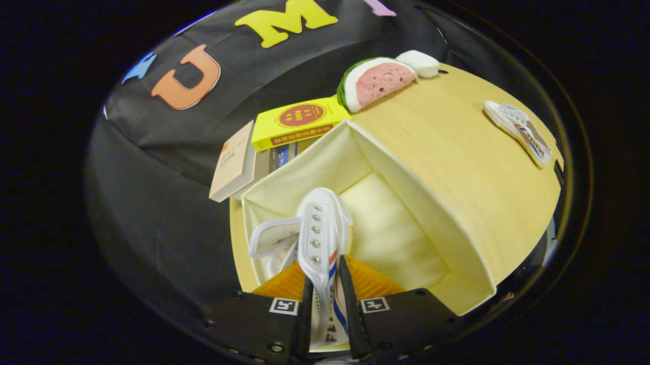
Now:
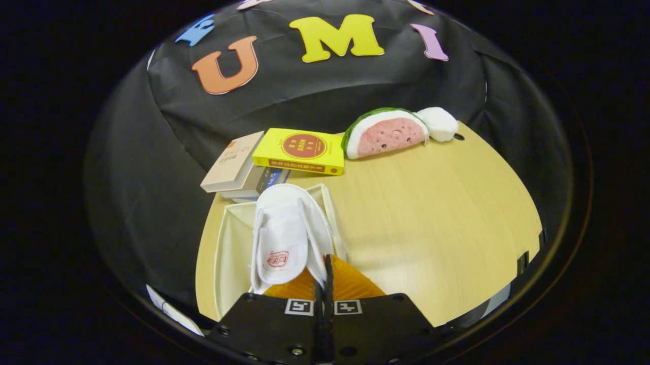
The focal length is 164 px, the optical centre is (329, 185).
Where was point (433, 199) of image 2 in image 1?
[455, 125]
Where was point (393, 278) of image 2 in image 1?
[464, 211]
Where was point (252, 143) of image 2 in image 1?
[246, 133]
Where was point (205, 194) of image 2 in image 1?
[219, 206]
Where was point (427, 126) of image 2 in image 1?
[412, 66]
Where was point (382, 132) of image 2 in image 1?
[374, 77]
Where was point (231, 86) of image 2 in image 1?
[200, 94]
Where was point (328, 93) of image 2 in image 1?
[301, 66]
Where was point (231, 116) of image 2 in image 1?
[213, 122]
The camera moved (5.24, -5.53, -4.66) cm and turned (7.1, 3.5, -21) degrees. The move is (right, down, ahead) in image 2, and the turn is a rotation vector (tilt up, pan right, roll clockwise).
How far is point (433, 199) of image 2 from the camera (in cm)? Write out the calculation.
Match in image 1: (455, 125)
Lens distortion: too large to triangulate
Estimated depth ≈ 35.0 cm
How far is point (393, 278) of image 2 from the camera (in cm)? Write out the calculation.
Match in image 1: (464, 211)
Lens distortion: too large to triangulate
Estimated depth ≈ 24.3 cm
